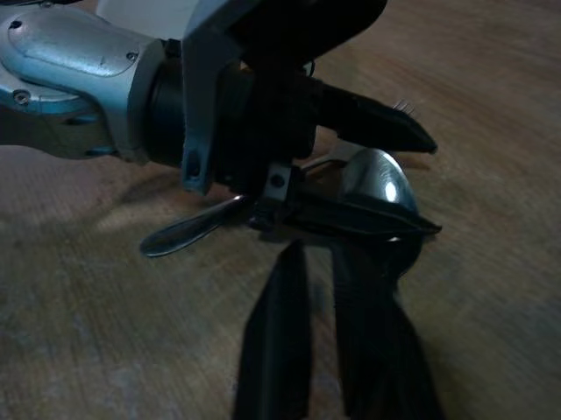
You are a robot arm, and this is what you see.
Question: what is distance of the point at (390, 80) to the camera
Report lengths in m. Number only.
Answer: 0.257

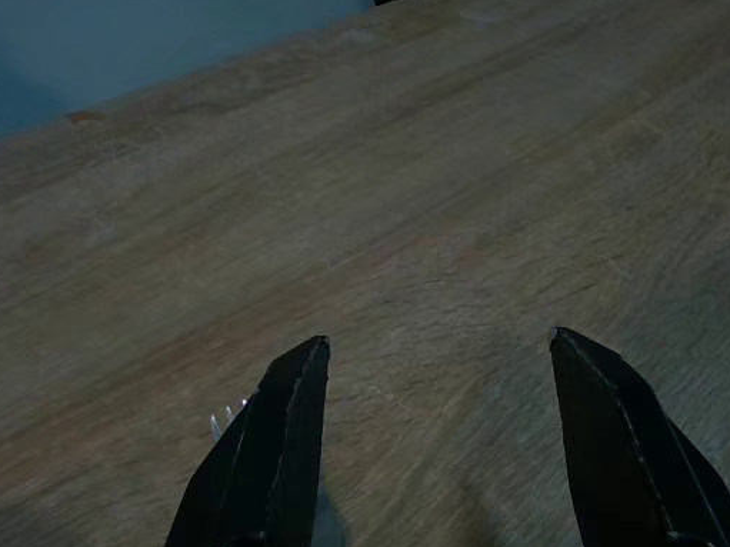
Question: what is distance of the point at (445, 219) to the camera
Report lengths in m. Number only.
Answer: 0.260

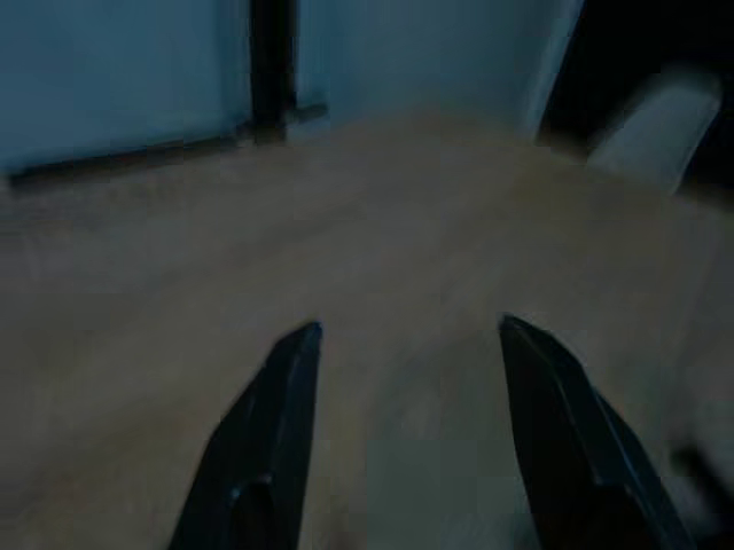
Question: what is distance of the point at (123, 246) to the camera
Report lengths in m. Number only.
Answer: 0.305

